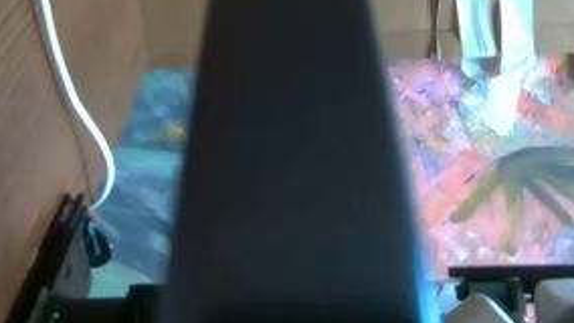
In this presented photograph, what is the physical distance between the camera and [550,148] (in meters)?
1.13

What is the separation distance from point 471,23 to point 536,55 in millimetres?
124

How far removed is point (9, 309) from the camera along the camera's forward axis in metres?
0.53

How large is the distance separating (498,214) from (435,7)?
1.454 ft

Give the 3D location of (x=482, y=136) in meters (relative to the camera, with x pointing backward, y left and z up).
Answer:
(-1.114, -0.330, 0.044)

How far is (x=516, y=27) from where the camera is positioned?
3.254 ft

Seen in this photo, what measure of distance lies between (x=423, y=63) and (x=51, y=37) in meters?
0.61

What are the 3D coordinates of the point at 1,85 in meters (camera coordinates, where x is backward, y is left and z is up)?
(-0.506, 0.223, 0.059)

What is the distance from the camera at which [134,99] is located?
90.1 centimetres

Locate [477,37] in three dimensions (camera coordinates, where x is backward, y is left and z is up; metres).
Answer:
(-1.001, -0.295, 0.193)

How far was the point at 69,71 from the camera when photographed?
0.66 meters

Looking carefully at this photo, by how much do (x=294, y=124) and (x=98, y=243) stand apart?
2.072 ft

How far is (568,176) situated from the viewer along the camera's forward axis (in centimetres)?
116.9

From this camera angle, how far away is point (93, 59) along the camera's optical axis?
2.402ft

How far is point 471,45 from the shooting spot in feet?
3.31

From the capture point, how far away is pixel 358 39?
7.1 cm
